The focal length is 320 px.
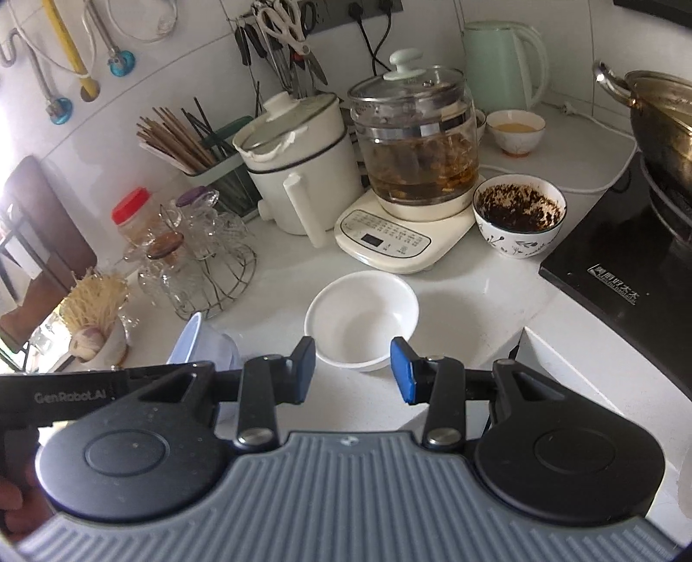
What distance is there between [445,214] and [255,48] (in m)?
0.461

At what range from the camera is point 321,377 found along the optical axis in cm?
33.4

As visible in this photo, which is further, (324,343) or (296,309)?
(296,309)

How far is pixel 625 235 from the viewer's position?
1.035 feet

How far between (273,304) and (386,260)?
167 millimetres

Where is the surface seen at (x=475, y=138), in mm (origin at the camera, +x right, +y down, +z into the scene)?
(152, -157, 351)

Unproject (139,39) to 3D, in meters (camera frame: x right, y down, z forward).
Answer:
(-0.398, -0.426, 0.384)

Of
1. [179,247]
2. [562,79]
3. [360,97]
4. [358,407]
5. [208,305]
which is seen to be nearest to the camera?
[358,407]

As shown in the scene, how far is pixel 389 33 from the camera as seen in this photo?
2.043 feet

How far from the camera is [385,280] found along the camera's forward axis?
1.137ft

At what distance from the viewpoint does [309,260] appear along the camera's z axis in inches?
18.61

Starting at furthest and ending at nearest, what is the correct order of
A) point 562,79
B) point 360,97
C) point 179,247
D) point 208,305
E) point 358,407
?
1. point 562,79
2. point 208,305
3. point 179,247
4. point 360,97
5. point 358,407

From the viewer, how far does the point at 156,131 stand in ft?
1.463

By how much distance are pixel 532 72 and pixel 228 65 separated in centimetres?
61.1

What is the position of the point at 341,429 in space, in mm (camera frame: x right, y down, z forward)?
(-10, 160, 287)

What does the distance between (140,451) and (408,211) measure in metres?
0.394

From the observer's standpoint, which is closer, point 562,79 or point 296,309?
point 296,309

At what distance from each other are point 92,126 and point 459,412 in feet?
2.331

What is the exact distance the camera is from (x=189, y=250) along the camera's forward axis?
1.315 feet

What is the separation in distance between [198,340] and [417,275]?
26.5 centimetres

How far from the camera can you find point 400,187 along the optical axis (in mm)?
381

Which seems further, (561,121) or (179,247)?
(561,121)

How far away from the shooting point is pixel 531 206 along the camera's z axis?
384mm
